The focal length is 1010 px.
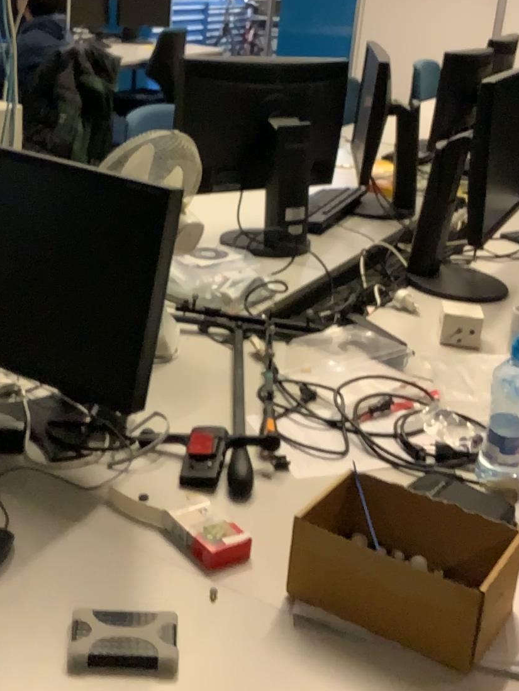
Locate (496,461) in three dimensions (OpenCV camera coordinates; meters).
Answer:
(0.37, 0.18, 1.65)

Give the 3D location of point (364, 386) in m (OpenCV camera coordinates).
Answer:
(0.19, 0.07, 1.90)

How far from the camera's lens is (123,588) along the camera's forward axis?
1.27 m

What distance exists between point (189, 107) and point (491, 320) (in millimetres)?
915

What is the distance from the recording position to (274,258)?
2.45 metres

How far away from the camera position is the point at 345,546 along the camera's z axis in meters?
1.24

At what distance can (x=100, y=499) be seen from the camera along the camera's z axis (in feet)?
4.74

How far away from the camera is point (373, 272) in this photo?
2545 millimetres

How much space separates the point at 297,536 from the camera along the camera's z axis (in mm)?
1277

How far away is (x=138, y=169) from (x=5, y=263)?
307 millimetres

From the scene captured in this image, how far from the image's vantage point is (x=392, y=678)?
1180 mm

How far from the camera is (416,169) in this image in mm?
3123

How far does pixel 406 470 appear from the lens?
160cm

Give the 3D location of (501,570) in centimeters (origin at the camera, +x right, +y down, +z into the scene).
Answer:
(29, 26, 127)

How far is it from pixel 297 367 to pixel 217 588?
709 mm
